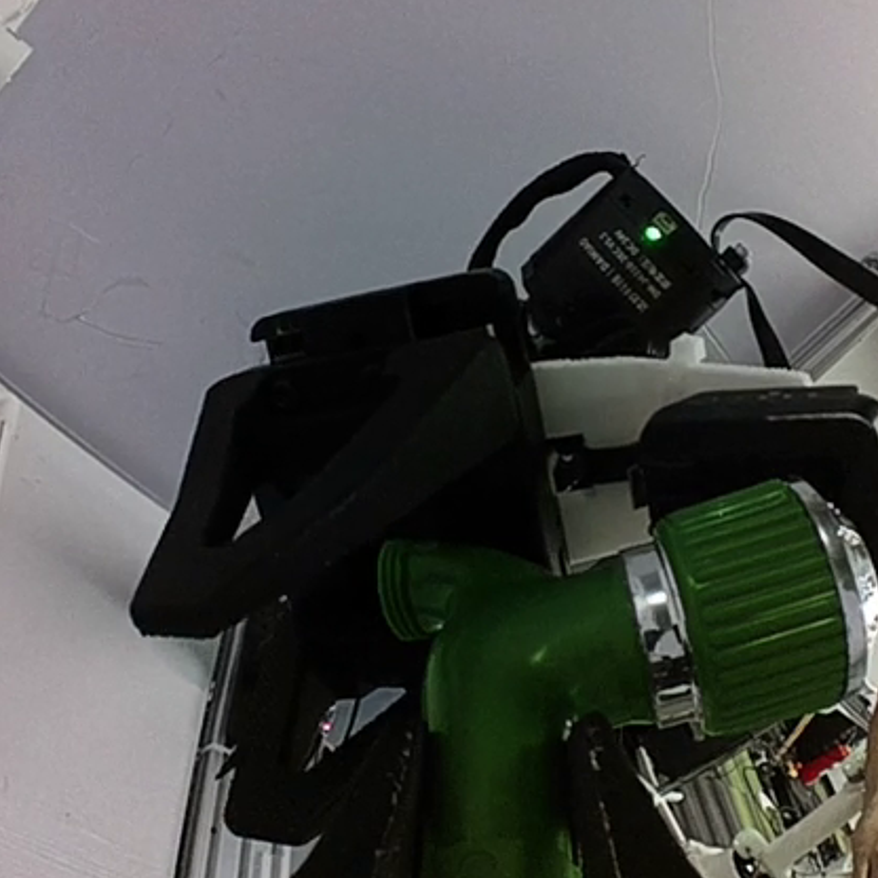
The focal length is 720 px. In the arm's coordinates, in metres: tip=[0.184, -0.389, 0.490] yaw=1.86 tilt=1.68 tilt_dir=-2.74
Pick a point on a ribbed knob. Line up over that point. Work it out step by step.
Ribbed knob: at (754, 602)
Spot straight below the gripper: (505, 735)
Error right in the image ~ 0.010 m
Error up in the image ~ 0.003 m
Image right, in the arm's axes = (cos(yaw), sin(yaw)) = (cos(1.86), sin(1.86)) = (-0.285, 0.958)
Image up, in the arm's axes = (-sin(yaw), cos(yaw)) = (-0.958, -0.285)
Move = error right * image right + error up * image up = 0.010 * (-0.285, 0.958) + 0.003 * (-0.958, -0.285) = (-0.006, 0.009) m
Goal = tip + move = (0.184, -0.389) + (-0.006, 0.009) = (0.178, -0.380) m
Length of the move = sqrt((-0.006)**2 + 0.009**2) = 0.011 m
Lined up before the move (within 0.02 m)? 0.011 < 0.02, so yes
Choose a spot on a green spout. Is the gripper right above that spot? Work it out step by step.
Green spout: at (490, 703)
Spot straight below the gripper: (505, 735)
Error right in the image ~ -0.007 m
Error up in the image ~ -0.002 m
Image right, in the arm's axes = (cos(yaw), sin(yaw)) = (cos(1.86), sin(1.86)) = (-0.285, 0.958)
Image up, in the arm's axes = (-sin(yaw), cos(yaw)) = (-0.958, -0.285)
Move = error right * image right + error up * image up = -0.007 * (-0.285, 0.958) + (-0.002) * (-0.958, -0.285) = (0.004, -0.006) m
Goal = tip + move = (0.184, -0.389) + (0.004, -0.006) = (0.188, -0.395) m
Length of the move = sqrt(0.004**2 + (-0.006)**2) = 0.007 m
Lined up (within 0.02 m)? 0.007 < 0.02, so yes
